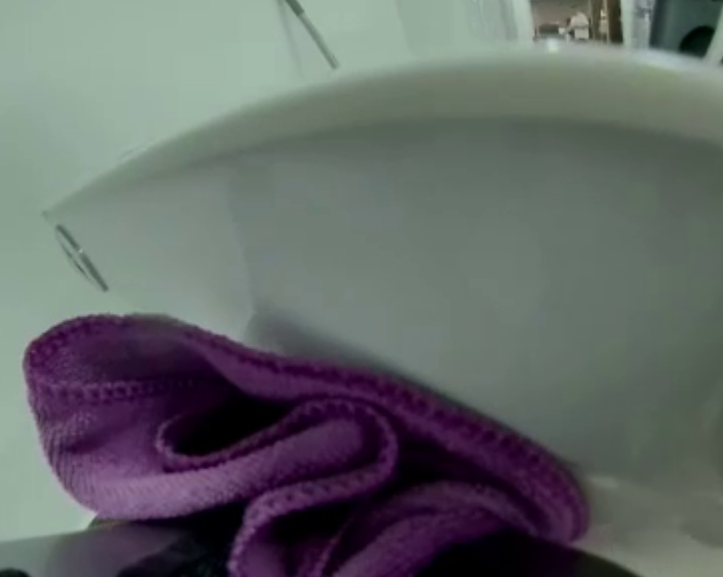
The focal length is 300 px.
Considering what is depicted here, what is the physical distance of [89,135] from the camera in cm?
34.8

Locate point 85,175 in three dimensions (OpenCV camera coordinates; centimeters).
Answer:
(-41.5, -19.9, 35.4)

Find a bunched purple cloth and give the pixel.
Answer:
(267, 441)

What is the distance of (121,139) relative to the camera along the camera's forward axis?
1.295 ft

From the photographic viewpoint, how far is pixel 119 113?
0.38 meters

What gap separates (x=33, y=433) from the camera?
281 millimetres

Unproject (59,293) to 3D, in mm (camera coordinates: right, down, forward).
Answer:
(-459, -13, 333)

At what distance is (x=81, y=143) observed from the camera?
33.9cm

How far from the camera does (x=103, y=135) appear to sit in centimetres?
36.7

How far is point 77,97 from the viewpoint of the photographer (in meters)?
0.32

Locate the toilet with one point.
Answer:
[587,289]

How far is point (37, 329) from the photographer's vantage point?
30.1 centimetres
